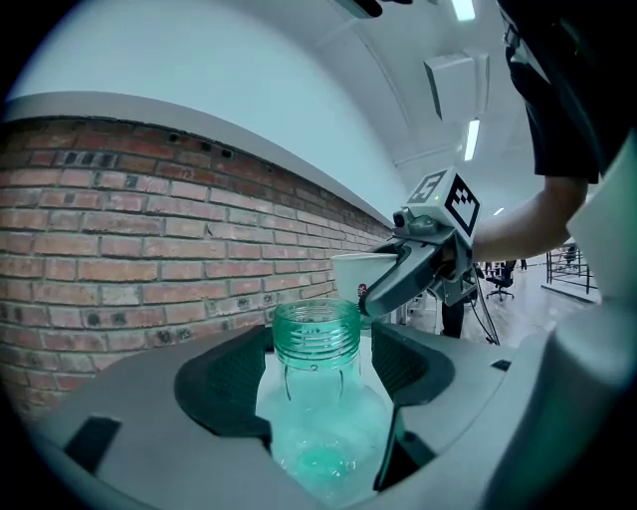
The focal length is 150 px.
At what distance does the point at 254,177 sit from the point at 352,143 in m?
0.85

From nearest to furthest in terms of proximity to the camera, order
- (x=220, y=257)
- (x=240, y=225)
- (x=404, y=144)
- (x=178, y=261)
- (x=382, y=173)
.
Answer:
(x=178, y=261) < (x=220, y=257) < (x=240, y=225) < (x=382, y=173) < (x=404, y=144)

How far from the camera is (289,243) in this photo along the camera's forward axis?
2.056 feet

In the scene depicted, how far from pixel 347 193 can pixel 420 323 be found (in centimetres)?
244.5

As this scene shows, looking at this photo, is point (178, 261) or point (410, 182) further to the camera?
point (410, 182)

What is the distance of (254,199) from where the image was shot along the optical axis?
0.52m

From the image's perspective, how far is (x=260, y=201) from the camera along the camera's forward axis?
1.767 feet

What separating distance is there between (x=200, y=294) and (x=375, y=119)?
283.4 cm

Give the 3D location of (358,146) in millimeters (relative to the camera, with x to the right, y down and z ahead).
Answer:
(337, -858, 1041)

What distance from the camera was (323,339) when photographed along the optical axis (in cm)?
7.3

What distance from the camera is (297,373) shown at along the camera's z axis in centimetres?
8.2

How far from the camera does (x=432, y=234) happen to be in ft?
0.46

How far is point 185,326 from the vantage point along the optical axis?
0.31 meters

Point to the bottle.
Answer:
[317, 398]

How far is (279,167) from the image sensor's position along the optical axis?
2.019 ft

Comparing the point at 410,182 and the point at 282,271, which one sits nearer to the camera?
the point at 282,271

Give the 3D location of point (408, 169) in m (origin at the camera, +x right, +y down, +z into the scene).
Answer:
(2.188, -2.006, 3.007)

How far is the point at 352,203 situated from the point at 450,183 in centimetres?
93.4
